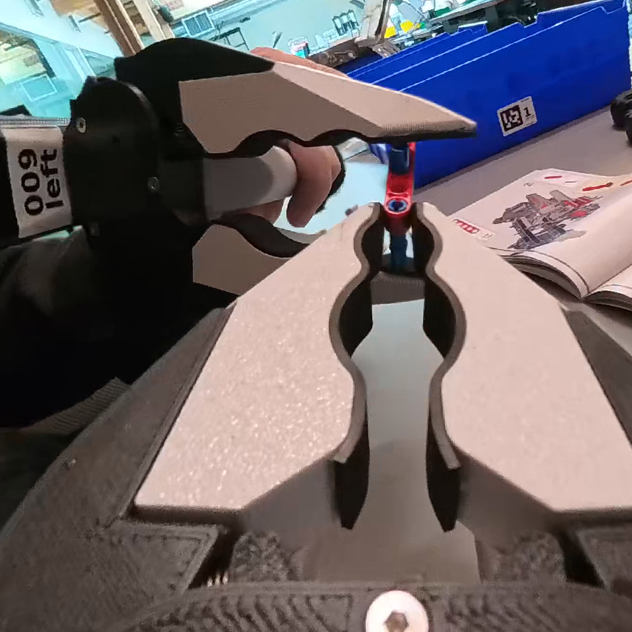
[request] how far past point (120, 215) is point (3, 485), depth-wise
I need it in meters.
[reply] 0.055 m
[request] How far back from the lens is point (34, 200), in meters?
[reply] 0.209 m
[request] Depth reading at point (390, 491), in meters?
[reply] 0.227 m
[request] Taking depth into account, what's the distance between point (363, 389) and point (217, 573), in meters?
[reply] 0.029 m
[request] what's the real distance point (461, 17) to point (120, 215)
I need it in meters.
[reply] 4.126 m
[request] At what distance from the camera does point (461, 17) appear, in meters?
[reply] 3.547 m
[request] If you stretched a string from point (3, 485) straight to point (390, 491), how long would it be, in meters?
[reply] 0.171 m
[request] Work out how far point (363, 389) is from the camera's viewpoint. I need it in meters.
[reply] 0.080 m
